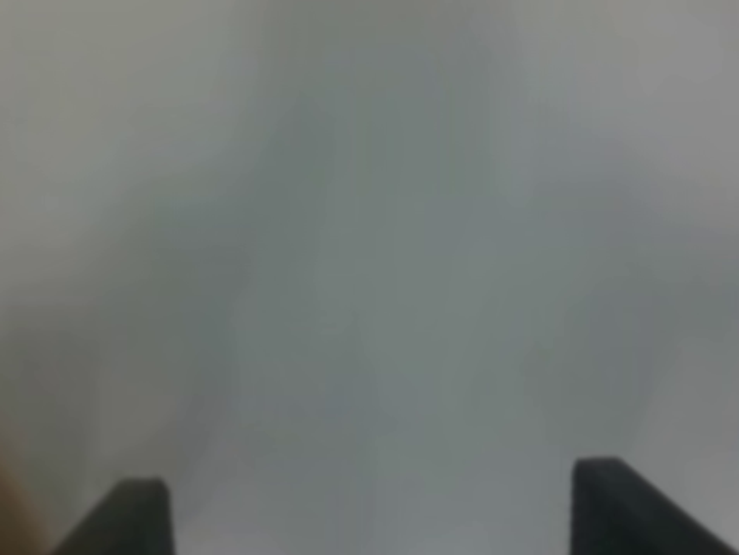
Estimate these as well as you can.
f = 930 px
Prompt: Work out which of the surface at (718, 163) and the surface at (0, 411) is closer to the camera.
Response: The surface at (0, 411).

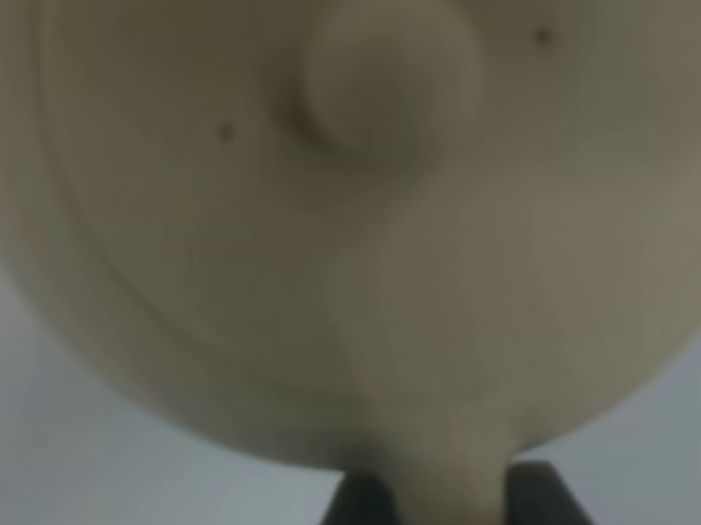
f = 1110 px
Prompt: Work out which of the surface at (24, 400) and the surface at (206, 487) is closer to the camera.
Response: The surface at (24, 400).

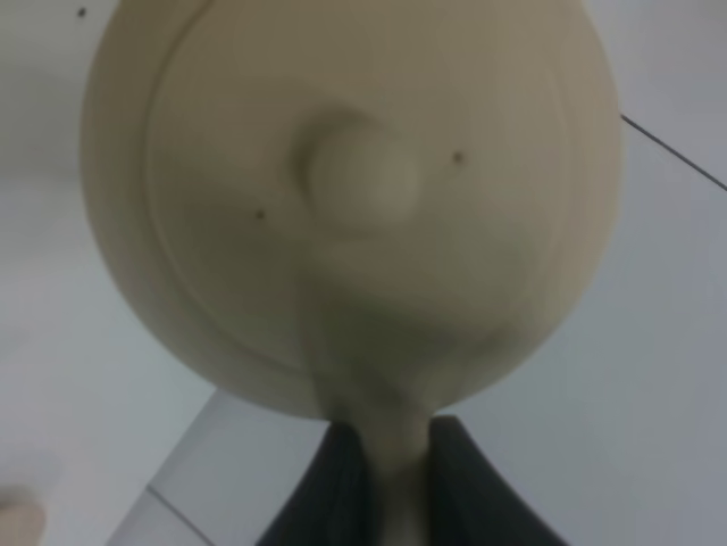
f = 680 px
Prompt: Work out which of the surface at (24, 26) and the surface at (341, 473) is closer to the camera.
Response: The surface at (341, 473).

